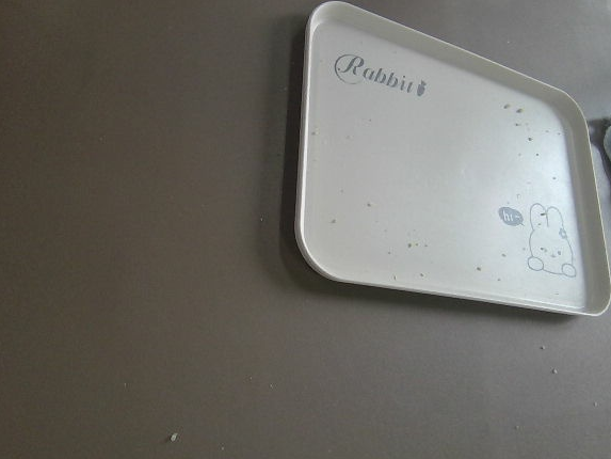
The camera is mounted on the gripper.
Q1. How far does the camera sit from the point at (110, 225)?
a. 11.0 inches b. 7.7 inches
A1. a.

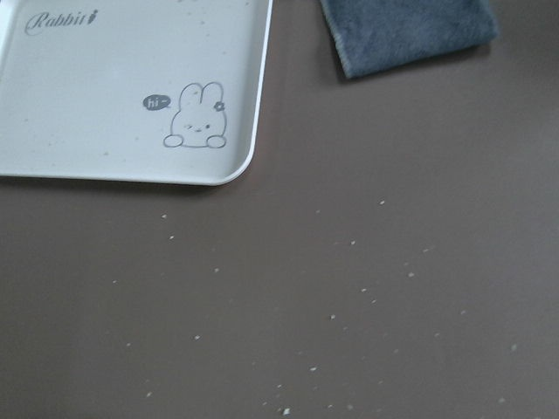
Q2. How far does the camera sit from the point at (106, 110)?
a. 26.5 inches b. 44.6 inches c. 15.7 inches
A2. c.

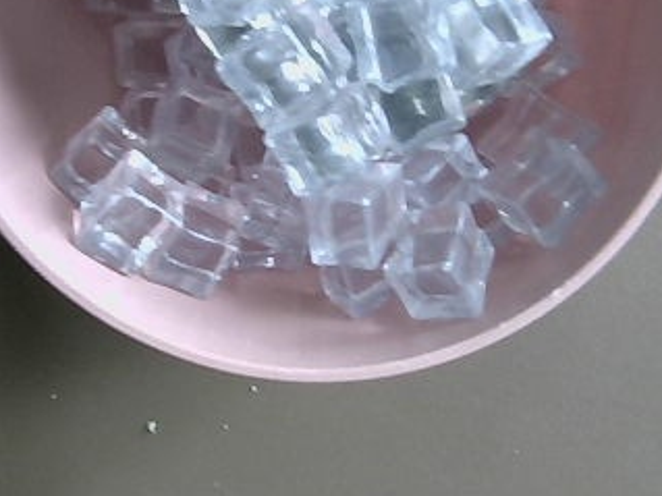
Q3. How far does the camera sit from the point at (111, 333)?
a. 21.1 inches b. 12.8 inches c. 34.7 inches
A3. b.

